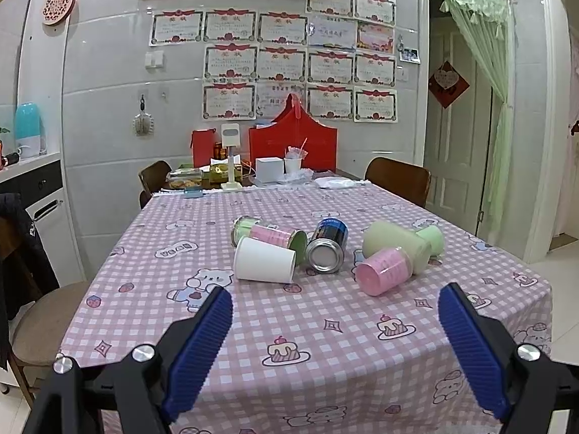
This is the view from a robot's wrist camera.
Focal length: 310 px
Query: How wide does the hand have to open to take the white paper cup @ x=259, y=261 in centimeters? Just the number.
Result: 5.9
Query: Could you tell me how long the white paper cup @ x=259, y=261 is in the real world in centimeters? Just the number.
Result: 9.3
Query: Depth reading at the white paper cup @ x=259, y=261 in centimeters? Just the number.
Result: 45.7
